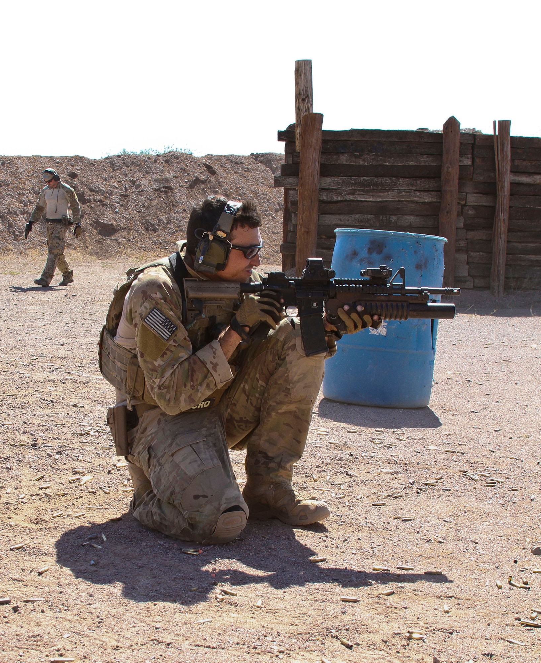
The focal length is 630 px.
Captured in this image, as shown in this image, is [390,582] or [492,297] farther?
[492,297]

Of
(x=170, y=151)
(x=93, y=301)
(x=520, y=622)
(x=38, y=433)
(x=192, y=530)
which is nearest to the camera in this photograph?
(x=520, y=622)

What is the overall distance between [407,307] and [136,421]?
55.1 inches

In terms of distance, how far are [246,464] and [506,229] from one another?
27.9 ft

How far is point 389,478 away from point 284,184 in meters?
7.13

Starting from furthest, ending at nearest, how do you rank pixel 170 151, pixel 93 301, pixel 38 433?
pixel 170 151 > pixel 93 301 > pixel 38 433

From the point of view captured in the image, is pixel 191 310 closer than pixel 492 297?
Yes

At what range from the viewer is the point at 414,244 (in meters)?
4.48

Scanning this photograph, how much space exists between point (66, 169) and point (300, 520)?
22.2 m

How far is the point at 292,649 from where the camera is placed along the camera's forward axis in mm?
1844

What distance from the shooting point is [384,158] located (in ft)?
32.2

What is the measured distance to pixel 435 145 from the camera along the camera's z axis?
32.6 ft

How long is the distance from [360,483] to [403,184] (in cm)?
743

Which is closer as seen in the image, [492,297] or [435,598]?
[435,598]

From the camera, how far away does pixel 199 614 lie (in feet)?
6.66

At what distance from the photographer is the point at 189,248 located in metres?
2.91

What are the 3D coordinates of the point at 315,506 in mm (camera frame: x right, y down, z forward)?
(202, 780, 2816)

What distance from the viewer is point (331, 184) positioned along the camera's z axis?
9.88m

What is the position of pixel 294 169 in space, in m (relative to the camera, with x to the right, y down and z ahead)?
(0.37, -2.51, 9.83)

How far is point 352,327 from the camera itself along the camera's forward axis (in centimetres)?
305

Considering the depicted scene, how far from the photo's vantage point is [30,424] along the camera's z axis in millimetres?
3962

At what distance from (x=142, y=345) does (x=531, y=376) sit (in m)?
4.31

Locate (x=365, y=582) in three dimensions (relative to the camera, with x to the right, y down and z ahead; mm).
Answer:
(350, 923, 2320)
